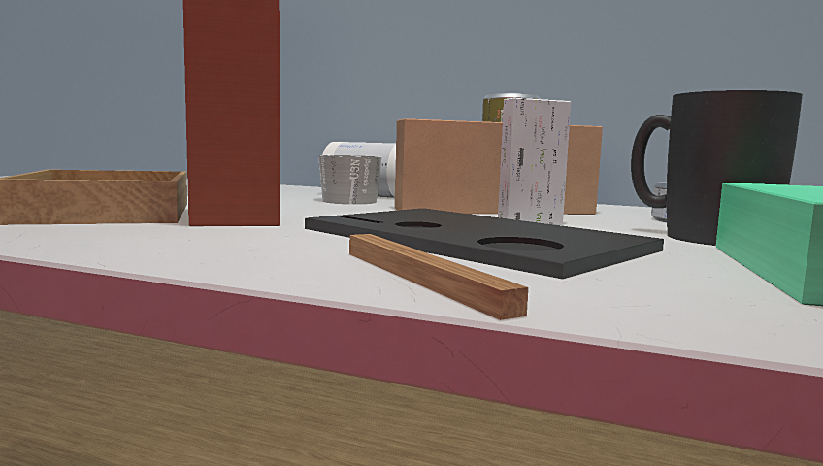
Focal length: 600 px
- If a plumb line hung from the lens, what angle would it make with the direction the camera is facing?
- ~82°
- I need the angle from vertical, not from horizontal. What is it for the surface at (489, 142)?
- ~0°
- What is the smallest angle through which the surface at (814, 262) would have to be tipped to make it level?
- ~90°
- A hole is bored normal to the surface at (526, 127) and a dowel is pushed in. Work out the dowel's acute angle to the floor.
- ~0°
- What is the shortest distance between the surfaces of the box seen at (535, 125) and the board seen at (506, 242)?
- ~1.3 centimeters
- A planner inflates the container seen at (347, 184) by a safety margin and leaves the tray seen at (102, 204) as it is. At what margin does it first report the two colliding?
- ~13.2 centimeters
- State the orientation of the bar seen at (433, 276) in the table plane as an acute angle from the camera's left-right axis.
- ~61°
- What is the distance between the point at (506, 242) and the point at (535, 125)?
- ~14.5 centimeters
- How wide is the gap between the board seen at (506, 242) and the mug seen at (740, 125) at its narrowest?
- ~5.2 centimeters
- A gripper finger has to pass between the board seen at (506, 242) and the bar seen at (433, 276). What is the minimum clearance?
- ~2.8 centimeters
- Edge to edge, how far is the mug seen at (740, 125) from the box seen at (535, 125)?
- ~4.9 centimeters
